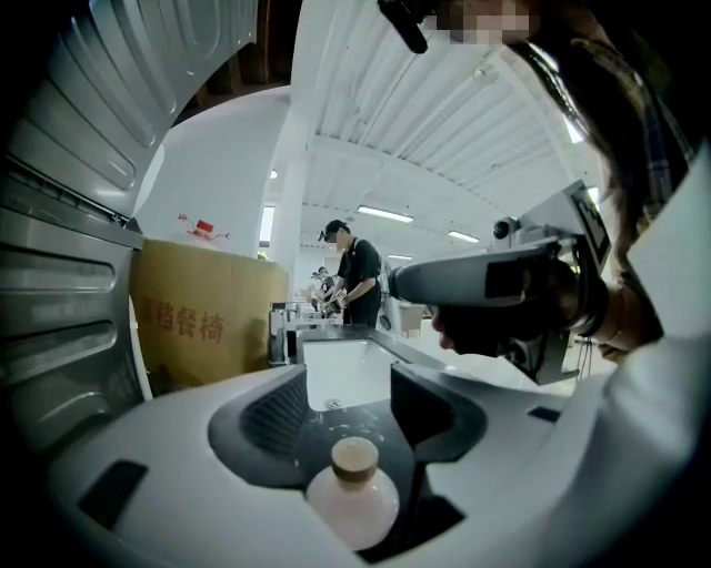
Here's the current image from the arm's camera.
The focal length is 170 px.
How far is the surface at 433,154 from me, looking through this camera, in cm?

184.0 centimeters

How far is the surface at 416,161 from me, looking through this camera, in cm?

202.5 centimeters

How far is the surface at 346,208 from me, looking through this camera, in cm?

359.9 centimeters

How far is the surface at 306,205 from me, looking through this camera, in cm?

338.4 centimeters

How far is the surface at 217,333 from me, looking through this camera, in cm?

39.8 centimeters

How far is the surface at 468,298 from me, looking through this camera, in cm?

8.5 centimeters

